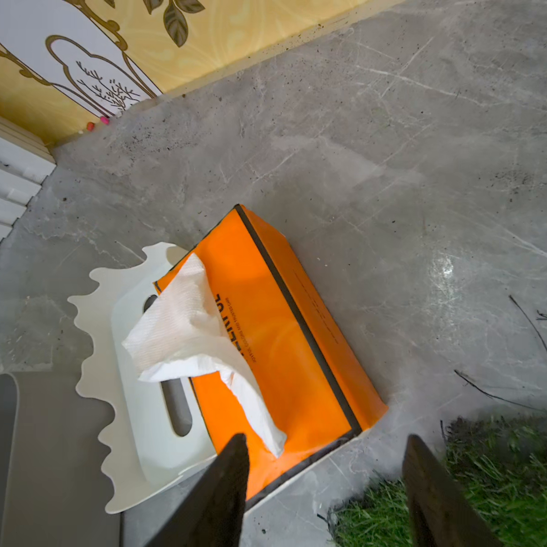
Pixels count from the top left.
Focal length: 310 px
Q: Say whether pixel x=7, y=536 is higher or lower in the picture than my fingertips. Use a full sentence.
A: In the picture, pixel x=7, y=536 appears lower than the fingertips.
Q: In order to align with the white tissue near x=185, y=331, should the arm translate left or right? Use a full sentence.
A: The white tissue near x=185, y=331 is positioned to the gripper's left.
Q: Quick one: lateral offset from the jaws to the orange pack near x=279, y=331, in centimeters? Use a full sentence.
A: To line the gripper up with the orange pack near x=279, y=331, it needs to move 2.5 centimeters left.
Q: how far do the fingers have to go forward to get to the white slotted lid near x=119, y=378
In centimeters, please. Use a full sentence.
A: The along-axis distance from the fingertips to the white slotted lid near x=119, y=378 works out to 18.0 centimeters.
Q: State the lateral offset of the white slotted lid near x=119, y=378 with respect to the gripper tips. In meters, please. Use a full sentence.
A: The lateral move that lines the hand up with the white slotted lid near x=119, y=378 is 0.214 meters left.
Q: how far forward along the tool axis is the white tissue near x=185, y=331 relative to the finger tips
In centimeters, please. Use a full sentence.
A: Counting only the direction the gripper points, the white tissue near x=185, y=331 is ahead of the jaw tips by 8.0 centimeters.
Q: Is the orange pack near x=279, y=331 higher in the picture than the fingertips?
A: Yes.
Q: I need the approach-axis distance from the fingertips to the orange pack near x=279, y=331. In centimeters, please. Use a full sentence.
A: For the fingertips to be even with the orange pack near x=279, y=331, the arm must advance 8.7 centimeters.
